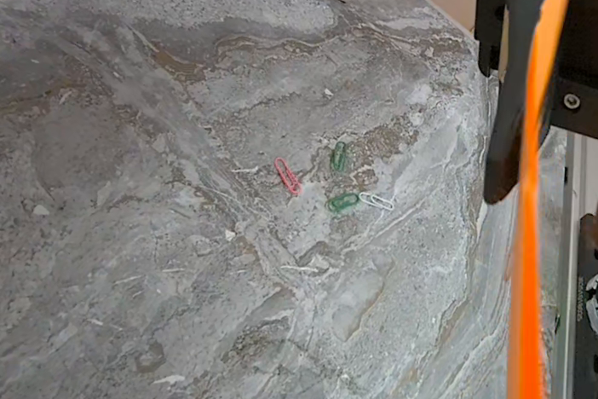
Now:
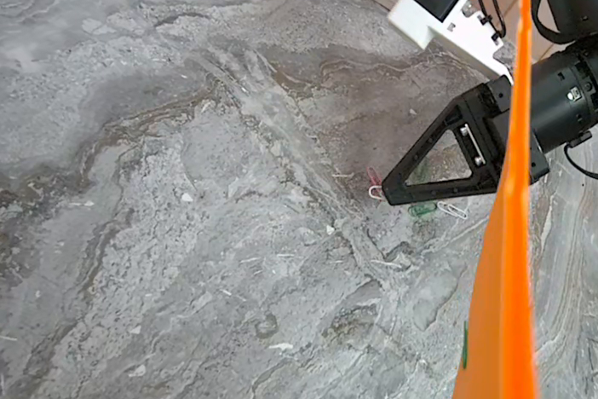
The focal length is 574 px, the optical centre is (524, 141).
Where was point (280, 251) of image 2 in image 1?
[167, 266]
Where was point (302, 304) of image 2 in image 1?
[196, 326]
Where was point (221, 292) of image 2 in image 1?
[90, 323]
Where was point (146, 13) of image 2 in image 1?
out of view
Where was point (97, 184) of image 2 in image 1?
out of view
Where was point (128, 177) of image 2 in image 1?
out of view
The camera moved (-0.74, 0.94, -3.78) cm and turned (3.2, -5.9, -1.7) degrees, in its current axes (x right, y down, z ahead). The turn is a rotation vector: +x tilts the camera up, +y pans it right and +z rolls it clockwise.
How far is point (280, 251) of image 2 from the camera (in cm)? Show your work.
In image 1: (167, 266)
Lens distortion: small, but non-square pixels can throw off triangulation
Depth ≈ 34.7 cm
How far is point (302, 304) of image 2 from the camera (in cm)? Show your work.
In image 1: (196, 326)
Lens distortion: small, but non-square pixels can throw off triangulation
Depth ≈ 33.8 cm
